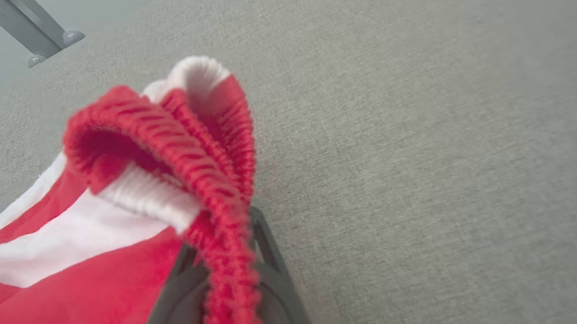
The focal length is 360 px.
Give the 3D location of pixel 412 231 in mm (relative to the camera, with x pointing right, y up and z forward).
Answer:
(45, -26, 140)

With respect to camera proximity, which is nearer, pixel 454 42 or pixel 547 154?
pixel 547 154

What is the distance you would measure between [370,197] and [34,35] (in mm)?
632

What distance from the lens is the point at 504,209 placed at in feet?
0.450

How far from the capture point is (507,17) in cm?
17.6

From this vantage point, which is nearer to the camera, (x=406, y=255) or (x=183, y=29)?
(x=406, y=255)

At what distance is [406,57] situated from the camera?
17.9cm

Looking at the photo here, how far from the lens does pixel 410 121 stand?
162 mm

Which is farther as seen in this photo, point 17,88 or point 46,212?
point 17,88

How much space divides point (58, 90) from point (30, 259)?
0.535 ft

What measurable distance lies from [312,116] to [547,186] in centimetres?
9.2

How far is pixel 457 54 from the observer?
0.173 meters

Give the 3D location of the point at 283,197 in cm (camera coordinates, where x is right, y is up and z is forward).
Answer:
(-0.2, -1.6, 15.8)

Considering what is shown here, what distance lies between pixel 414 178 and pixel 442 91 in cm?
4.3

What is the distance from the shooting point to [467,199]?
0.141m

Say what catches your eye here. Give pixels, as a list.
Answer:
- ribbed red waistband (225, 188)

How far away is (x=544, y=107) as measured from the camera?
0.151 m

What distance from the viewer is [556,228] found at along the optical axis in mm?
131
